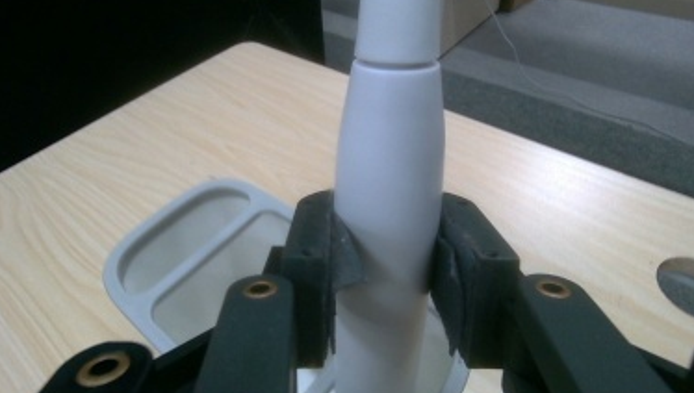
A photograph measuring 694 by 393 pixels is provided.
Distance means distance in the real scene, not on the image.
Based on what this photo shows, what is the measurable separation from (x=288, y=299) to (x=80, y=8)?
3.222ft

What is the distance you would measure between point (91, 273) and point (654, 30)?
232.3 centimetres

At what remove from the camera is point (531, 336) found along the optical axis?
63mm

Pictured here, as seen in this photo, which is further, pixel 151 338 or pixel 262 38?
pixel 262 38

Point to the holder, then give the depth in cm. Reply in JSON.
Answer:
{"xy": [182, 253], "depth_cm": 18.9}

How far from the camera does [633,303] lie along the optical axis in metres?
0.26

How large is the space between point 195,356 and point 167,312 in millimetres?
107

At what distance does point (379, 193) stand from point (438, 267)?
0.02 metres

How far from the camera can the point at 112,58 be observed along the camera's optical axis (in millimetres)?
884

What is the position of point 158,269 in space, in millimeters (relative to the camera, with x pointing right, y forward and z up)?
(-85, 180, -33)

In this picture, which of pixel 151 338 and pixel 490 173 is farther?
pixel 490 173

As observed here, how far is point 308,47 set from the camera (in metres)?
1.42

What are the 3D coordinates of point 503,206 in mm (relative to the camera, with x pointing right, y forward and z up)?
(125, 322, -8)

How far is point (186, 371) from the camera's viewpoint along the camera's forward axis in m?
0.07

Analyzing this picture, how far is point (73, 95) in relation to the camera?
33.42 inches

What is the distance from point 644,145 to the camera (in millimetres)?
1347

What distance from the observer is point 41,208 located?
1.177 feet

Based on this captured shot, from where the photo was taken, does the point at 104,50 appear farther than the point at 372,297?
Yes
